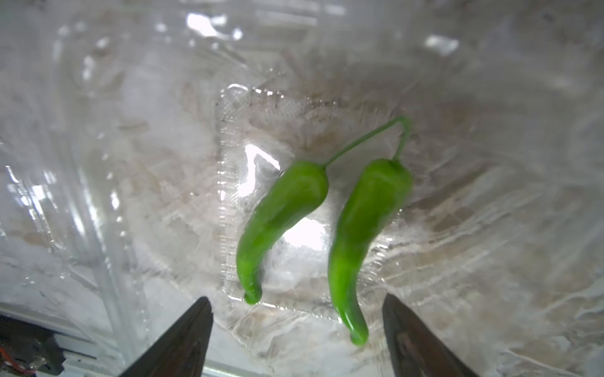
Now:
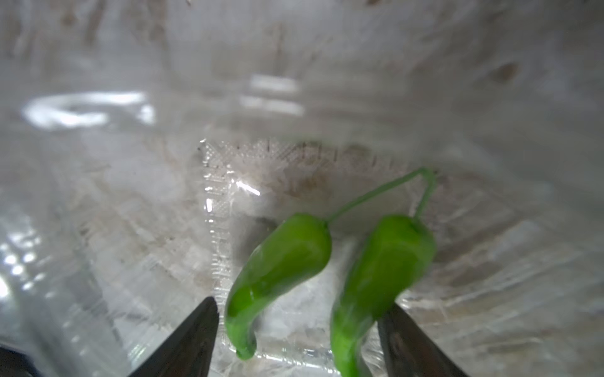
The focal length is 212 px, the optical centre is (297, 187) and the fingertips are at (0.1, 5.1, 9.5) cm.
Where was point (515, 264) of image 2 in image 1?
[485, 208]
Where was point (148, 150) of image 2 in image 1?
[183, 110]
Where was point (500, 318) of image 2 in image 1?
[473, 258]
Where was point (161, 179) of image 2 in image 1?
[192, 136]
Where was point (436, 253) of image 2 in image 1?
[421, 200]
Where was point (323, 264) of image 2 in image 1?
[321, 200]
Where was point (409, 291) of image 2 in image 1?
[399, 236]
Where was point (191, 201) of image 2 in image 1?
[216, 157]
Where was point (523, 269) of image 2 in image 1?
[492, 212]
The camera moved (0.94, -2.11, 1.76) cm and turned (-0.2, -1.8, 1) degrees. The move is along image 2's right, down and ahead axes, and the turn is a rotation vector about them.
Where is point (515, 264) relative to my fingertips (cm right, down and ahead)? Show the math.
Same point in image 1: (485, 208)
Lens distortion: small
With the camera's turn undone = (485, 208) rotated by (0.2, 1.8, -1) degrees = (498, 204)
Disparity in y = 204 - 264 = -60 px
Pixels from centre = 204 - 187 = 17 px
Depth = (focal length × move down - pixels from centre × move ahead) / disparity = (212 × (-2.11) - 17 × 1.76) / (-60) = (-447.32 - 29.92) / (-60) = -477.24 / (-60) = 8.0 cm
Right of the camera ≈ 8.3 cm
Down from the camera ≈ 2.7 cm
Offset = (right, down, depth) - fingertips = (8.3, 2.7, 8.0) - (0.1, 5.1, 9.5) = (8.2, -2.4, -1.5) cm
Between the fingers? no
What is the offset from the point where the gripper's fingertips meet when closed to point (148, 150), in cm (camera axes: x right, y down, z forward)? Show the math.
Same point in image 1: (183, 110)
Lens distortion: small
With the camera's turn undone = (183, 110) rotated by (0.2, 1.8, -1) degrees = (190, 112)
Disparity in x = 190 - 148 = 42 px
Pixels from centre = 190 - 297 = -107 px
Depth = (focal length × move right - pixels from centre × move ahead) / disparity = (212 × 0.94 - (-107) × 1.76) / 42 = (199.28 - (-188.32)) / 42 = 387.6 / 42 = 9.2 cm
Right of the camera = (x - centre x) × depth / focal length = (148 - 297) × 9.2 / 212 = -6.5 cm
Down from the camera = (y - centre y) × depth / focal length = (150 - 187) × 9.2 / 212 = -1.6 cm
Offset = (right, down, depth) - fingertips = (-6.5, -1.6, 9.2) - (0.1, 5.1, 9.5) = (-6.6, -6.7, -0.3) cm
Between the fingers? no
